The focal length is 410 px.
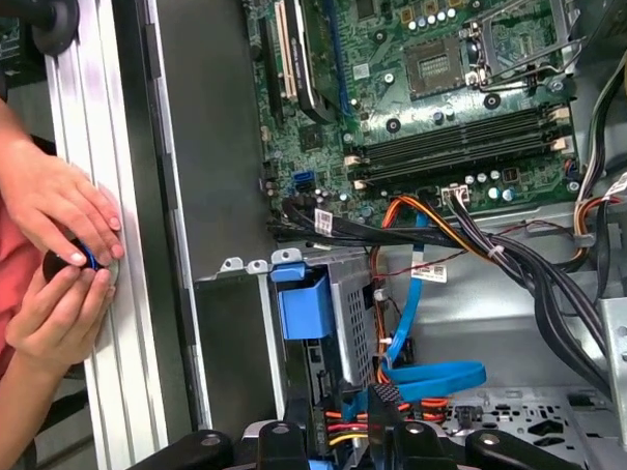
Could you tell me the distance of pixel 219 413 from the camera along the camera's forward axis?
25.3 cm

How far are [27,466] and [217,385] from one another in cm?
61.0

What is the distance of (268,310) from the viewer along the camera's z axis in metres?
0.22

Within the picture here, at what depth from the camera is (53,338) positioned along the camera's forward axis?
42.3 centimetres

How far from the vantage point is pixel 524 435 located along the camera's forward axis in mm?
263

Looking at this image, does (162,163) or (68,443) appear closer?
(162,163)

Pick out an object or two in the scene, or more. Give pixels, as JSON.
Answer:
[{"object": "flat blue cable", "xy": [420, 374]}]

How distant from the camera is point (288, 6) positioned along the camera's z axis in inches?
11.67

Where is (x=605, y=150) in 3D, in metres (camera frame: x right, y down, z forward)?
(0.206, -0.059, 0.288)

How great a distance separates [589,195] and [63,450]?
1.48m

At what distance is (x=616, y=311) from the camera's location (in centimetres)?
15.9

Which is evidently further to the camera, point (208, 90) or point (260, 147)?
point (260, 147)

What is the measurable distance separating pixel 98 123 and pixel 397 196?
0.38 meters

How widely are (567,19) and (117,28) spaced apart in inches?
11.05

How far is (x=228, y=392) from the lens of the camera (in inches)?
10.68

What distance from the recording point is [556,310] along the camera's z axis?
213 mm

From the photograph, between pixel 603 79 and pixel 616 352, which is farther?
pixel 603 79

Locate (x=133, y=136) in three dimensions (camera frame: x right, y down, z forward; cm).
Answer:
(-10.3, -5.6, 23.4)
